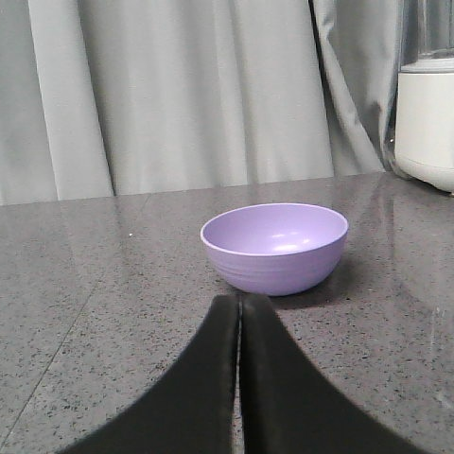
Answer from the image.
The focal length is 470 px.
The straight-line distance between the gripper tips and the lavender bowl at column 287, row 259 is 24.7 centimeters.
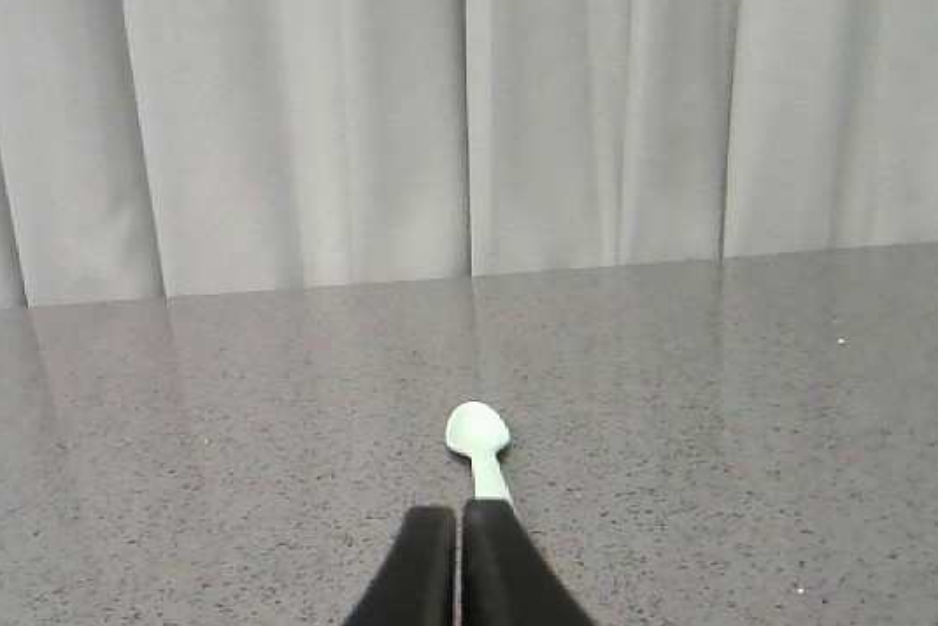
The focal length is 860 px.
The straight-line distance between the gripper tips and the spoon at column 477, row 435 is 31.9 centimeters.
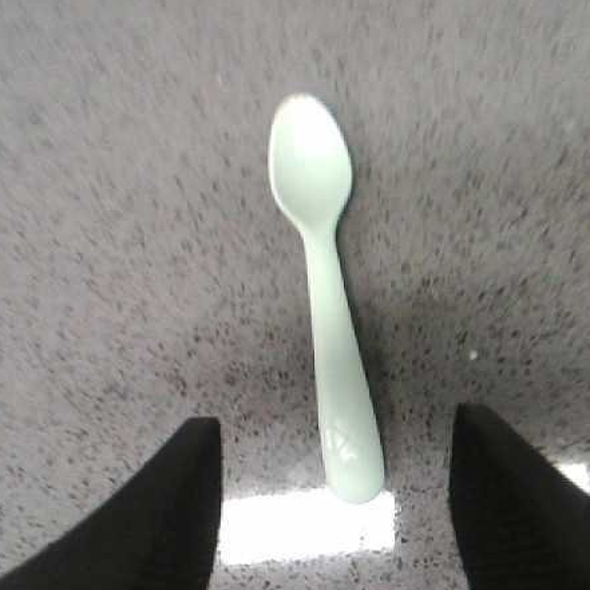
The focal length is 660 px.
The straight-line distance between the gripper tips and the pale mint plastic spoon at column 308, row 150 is 16.6 centimeters.
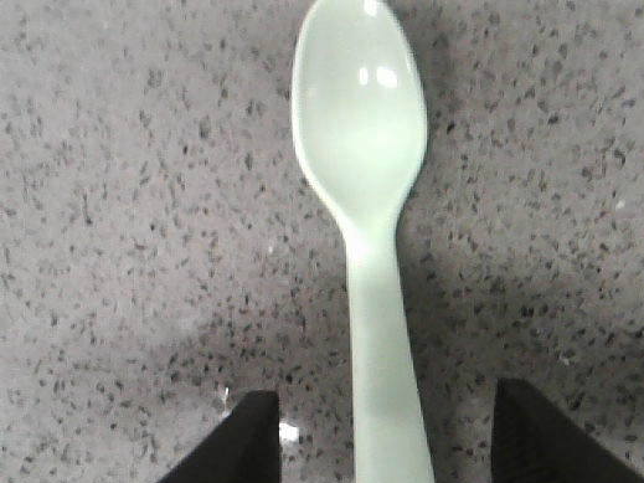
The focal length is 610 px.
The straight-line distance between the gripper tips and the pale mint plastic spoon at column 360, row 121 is 7.5 centimeters.
